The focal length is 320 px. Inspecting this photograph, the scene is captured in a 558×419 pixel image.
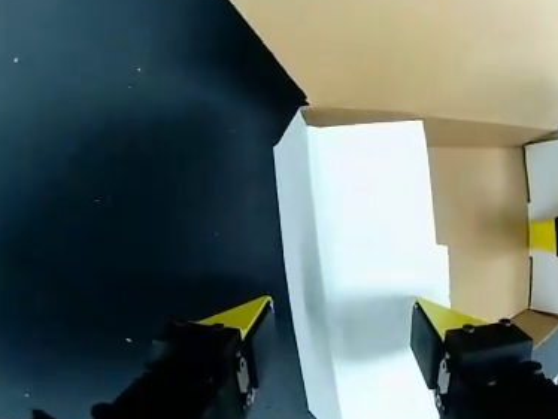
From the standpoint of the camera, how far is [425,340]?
8.7cm

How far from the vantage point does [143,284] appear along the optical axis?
0.128m

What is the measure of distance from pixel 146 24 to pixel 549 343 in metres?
0.400

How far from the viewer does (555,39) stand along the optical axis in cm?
8.8

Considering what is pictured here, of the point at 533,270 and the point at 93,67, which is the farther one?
the point at 533,270

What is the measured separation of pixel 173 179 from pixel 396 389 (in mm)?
127

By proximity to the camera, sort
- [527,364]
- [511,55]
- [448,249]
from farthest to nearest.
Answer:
[448,249] > [511,55] > [527,364]

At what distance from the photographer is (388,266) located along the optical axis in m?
0.106

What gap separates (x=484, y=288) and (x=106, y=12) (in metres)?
0.275

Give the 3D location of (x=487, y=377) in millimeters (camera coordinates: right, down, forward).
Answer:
(48, 43, 57)

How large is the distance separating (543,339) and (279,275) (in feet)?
0.601

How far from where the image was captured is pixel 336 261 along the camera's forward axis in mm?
104

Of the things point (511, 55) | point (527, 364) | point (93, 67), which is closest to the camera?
point (527, 364)

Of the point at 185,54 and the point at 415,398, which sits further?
the point at 185,54

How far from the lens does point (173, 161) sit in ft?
0.431

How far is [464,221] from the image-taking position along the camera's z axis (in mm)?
166

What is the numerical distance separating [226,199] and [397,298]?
0.081 metres

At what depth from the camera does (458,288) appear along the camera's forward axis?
165 mm

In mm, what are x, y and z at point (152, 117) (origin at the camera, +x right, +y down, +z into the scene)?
(-58, -39, 129)

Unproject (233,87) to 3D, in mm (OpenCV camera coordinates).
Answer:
(-23, -55, 137)

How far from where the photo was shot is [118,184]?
0.126 meters

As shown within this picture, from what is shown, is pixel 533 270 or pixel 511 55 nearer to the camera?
pixel 511 55

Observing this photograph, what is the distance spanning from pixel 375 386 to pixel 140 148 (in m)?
0.137
